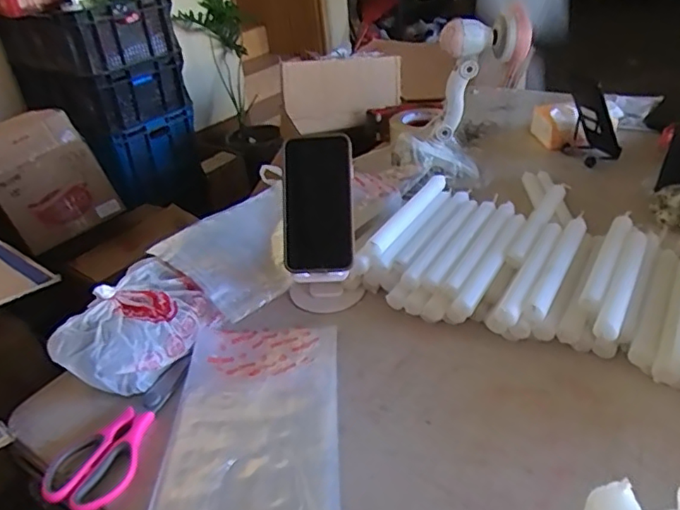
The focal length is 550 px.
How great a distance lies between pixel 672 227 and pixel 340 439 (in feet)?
1.79

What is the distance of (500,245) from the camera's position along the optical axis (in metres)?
0.66

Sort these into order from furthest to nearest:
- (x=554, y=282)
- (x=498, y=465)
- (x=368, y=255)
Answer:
(x=368, y=255) > (x=554, y=282) > (x=498, y=465)

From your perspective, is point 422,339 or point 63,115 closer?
point 422,339

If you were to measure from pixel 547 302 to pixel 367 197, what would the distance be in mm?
332

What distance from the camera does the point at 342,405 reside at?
539 millimetres

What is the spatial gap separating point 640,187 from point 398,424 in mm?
628

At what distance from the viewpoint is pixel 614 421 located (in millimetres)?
511

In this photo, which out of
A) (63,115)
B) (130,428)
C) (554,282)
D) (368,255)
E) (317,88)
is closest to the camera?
(130,428)

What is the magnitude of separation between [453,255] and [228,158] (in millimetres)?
1978

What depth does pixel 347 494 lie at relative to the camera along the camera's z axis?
1.512ft

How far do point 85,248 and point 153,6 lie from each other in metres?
0.97

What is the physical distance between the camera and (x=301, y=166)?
66.2 cm

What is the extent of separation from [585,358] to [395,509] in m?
0.26

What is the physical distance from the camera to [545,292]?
57.8 cm

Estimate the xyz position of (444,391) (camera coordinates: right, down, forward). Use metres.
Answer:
(0.105, 0.136, 0.555)

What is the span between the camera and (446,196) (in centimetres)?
77.5

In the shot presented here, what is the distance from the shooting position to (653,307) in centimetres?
56.9

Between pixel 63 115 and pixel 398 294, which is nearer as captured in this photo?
pixel 398 294

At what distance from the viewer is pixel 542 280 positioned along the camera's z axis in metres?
0.59

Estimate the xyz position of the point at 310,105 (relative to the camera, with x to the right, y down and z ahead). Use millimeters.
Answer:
(-71, -367, 1355)

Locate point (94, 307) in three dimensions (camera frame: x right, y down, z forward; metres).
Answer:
(-0.259, 0.055, 0.591)

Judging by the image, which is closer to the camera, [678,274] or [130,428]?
[130,428]
